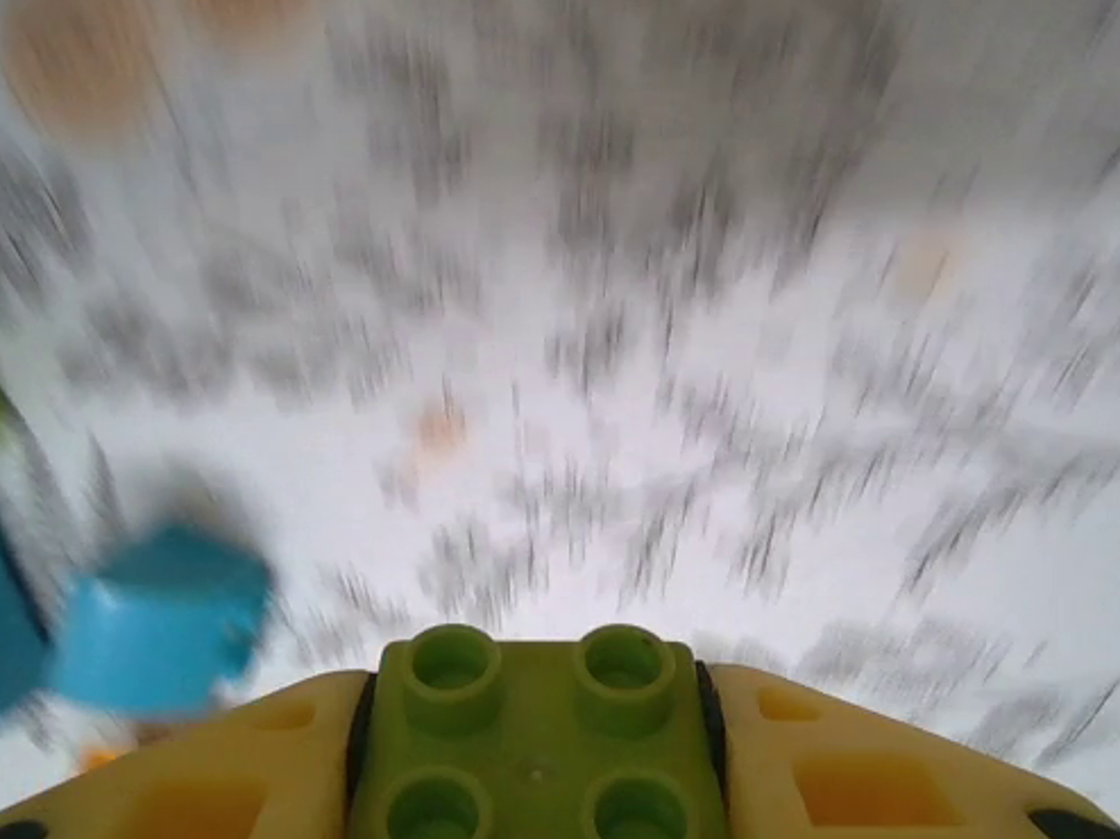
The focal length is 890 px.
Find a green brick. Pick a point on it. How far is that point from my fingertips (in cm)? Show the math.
Where the fingertips would meet: pixel (532, 715), depth ≈ 9.3 cm
Green brick: pixel (538, 787), depth ≈ 7.1 cm
Forward = object depth - fingertip depth = 7.1 - 9.3 = -2.2 cm
Right of the fingertips ≈ 0.0 cm
Down from the fingertips ≈ -0.3 cm
Total distance = √(forward² + right² + down²) = √((-2.2)² + 0.0² + (-0.3)²) = 2.2 cm
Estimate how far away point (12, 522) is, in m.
0.220
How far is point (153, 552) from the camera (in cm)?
19.4
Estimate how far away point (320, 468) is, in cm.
19.5
